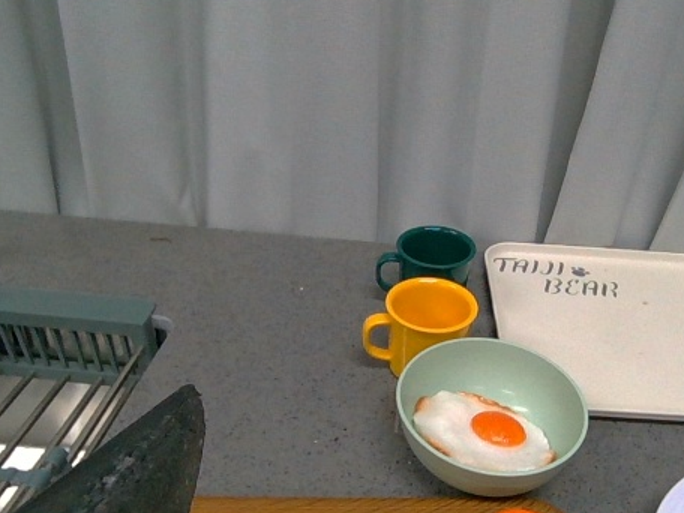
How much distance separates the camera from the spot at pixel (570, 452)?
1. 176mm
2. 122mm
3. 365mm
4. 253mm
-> 3
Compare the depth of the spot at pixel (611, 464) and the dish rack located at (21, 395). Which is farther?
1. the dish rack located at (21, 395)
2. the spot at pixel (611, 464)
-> 1
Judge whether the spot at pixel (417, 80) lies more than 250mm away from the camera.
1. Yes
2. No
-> 1
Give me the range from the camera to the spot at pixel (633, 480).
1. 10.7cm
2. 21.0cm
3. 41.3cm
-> 3
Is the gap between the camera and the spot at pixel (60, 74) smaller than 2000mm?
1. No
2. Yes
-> 2
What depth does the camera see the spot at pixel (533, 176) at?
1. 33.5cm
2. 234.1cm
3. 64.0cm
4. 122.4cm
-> 3
